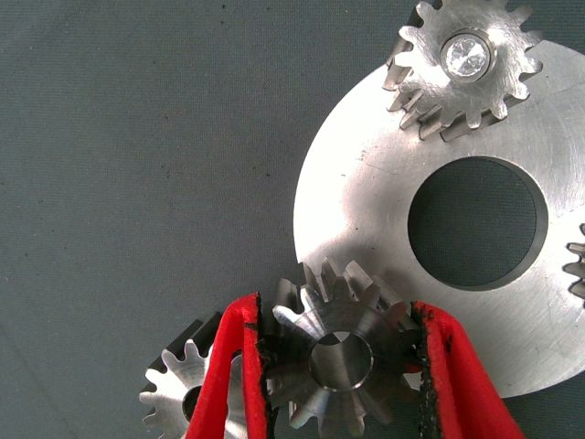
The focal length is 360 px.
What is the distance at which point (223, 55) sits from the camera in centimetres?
14.2

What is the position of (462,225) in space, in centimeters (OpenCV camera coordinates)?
(6.4, 0.0, 13.9)

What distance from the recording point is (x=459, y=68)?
3.99 inches

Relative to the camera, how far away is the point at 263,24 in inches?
5.51

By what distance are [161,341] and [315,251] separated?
0.082m

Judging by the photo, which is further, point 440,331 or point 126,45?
point 126,45

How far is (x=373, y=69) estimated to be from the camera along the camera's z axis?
5.46 inches

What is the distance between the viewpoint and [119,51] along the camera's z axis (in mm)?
147

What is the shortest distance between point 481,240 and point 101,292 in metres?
0.162

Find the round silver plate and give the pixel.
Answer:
[366,209]

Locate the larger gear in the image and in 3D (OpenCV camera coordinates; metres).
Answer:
(339,366), at (0.010, 0.035, 0.087)

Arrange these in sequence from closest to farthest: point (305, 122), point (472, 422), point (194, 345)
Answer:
point (472, 422) → point (194, 345) → point (305, 122)

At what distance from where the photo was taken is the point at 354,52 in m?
0.139

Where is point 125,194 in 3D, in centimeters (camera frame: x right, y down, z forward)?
(-7.4, -1.3, 15.2)

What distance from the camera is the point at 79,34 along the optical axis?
14.8 centimetres

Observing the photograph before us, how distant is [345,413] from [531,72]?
0.344ft

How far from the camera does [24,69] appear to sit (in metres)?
0.152

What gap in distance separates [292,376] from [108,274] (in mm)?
111

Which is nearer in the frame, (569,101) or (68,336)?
(569,101)
